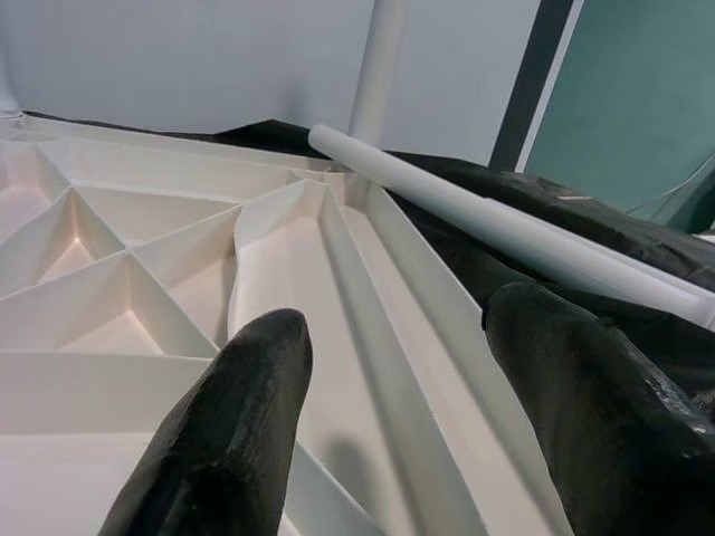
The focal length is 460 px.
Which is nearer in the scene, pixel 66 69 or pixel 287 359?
pixel 287 359

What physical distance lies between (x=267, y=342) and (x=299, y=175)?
0.281m

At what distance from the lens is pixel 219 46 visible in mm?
577

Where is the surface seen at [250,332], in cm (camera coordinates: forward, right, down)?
(8.2, -2.0, 1.1)

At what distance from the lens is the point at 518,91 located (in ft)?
2.822

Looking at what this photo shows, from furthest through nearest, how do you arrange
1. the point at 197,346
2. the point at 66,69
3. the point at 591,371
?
the point at 66,69 > the point at 197,346 > the point at 591,371

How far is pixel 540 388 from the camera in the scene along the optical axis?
3.15 inches

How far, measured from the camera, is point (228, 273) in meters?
0.228

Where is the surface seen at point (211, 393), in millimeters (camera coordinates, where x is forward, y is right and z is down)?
(65, -21, 18)

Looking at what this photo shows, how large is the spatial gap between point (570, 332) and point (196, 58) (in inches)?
24.32

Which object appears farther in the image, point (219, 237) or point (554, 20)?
point (554, 20)

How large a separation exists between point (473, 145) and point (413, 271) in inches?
25.85

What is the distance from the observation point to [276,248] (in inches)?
10.80

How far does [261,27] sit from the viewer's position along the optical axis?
1.933 ft

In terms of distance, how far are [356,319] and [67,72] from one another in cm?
51.0

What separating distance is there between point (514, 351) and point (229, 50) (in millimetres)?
611

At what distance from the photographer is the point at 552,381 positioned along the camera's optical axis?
76mm

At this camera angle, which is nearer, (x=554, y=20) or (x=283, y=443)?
(x=283, y=443)

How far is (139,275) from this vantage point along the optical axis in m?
0.180

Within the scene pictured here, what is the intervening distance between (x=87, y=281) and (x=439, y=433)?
0.136 m

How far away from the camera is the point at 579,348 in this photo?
0.235ft

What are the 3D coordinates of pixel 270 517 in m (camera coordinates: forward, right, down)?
(0.068, -0.014, 0.037)

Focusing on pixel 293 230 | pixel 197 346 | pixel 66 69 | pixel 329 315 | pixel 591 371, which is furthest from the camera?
pixel 66 69
